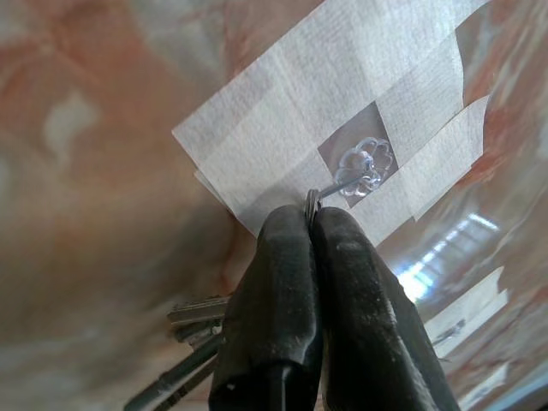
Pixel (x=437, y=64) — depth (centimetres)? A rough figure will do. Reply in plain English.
Somewhere near 12 cm.
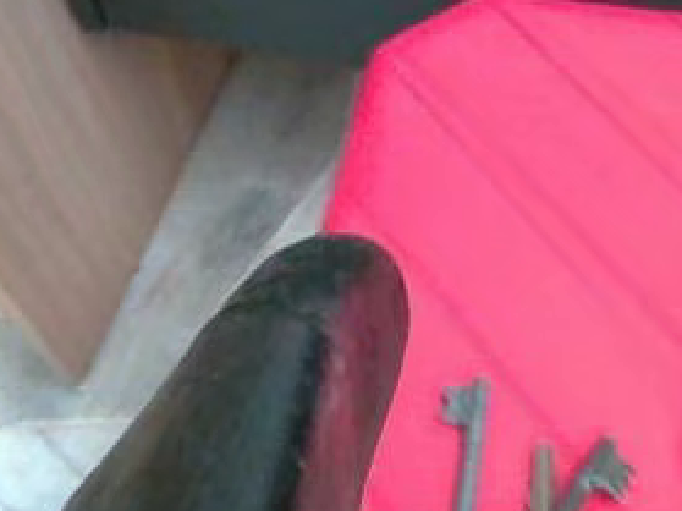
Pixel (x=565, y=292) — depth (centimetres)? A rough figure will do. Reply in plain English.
Somewhere near 28 cm.
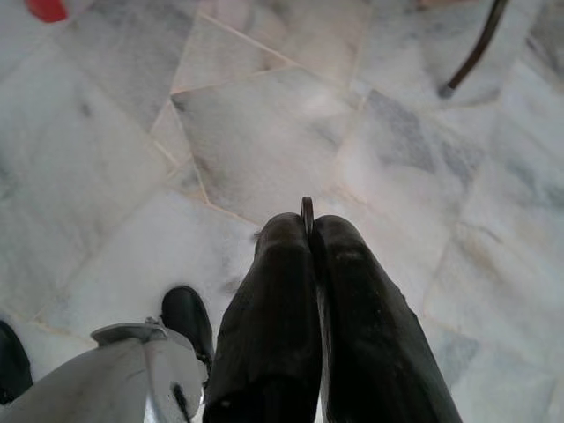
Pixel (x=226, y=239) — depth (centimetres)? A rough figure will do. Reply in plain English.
Somewhere near 64 cm.
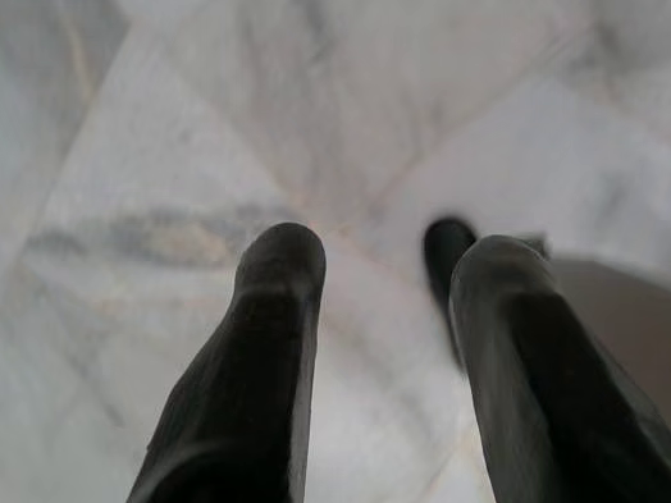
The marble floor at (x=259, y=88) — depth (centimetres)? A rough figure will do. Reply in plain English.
Somewhere near 63 cm.
